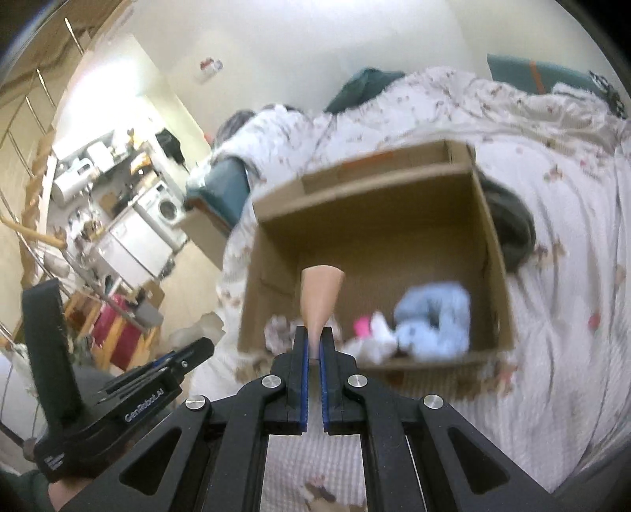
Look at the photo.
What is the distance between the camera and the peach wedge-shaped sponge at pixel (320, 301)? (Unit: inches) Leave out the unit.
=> 4.8
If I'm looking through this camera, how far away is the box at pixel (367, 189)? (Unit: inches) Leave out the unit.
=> 9.8
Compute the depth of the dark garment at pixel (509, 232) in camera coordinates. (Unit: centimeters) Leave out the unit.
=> 23.2
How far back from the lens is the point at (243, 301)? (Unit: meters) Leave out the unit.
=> 0.282
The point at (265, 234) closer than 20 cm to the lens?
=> No.
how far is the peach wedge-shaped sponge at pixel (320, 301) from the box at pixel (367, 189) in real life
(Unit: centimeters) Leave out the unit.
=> 17.5
